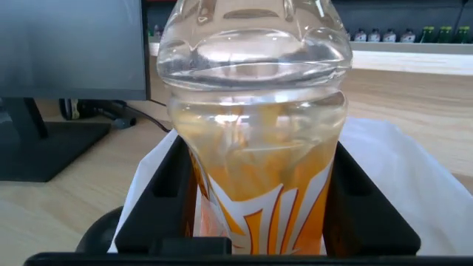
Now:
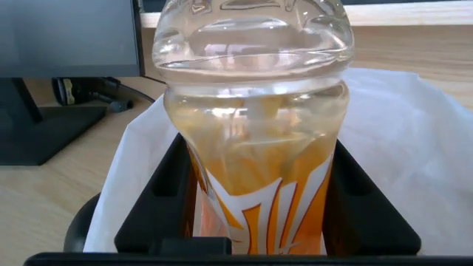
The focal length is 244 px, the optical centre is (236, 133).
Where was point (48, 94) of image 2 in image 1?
[54, 109]
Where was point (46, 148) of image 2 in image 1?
[52, 164]
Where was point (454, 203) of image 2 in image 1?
[428, 238]
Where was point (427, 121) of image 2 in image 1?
[405, 165]
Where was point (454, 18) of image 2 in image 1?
[432, 67]
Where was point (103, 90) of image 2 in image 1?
[107, 107]
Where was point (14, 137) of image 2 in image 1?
[21, 152]
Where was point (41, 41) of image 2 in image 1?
[55, 65]
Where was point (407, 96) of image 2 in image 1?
[388, 142]
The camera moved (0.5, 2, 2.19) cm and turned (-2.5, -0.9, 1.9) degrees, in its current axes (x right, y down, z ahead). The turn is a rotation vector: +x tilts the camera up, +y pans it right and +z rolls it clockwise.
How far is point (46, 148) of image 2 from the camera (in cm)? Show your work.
Match in image 1: (52, 164)
Lens distortion: small
Corrected for the turn = (52, 164) rotated by (2.5, 0.9, -1.9) degrees = (60, 159)
Parallax in x = 60 - 46 = 14 px
Pixels from centre = 60 - 236 = -176 px
Depth = (focal length × move right - pixels from centre × move ahead) / parallax = (244 × 0.5 - (-176) × 2.19) / 14 = (122 - (-385.44)) / 14 = 507.44 / 14 = 36.2 cm
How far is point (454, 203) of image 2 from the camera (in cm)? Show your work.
Match in image 1: (428, 238)
Lens distortion: small
Corrected for the turn = (428, 238) rotated by (2.5, 0.9, -1.9) degrees = (434, 220)
Parallax in x = 434 - 454 = -20 px
Pixels from centre = 434 - 236 = 198 px
Depth = (focal length × move right - pixels from centre × move ahead) / parallax = (244 × 0.5 - 198 × 2.19) / (-20) = (122 - 433.62) / (-20) = -311.62 / (-20) = 15.6 cm
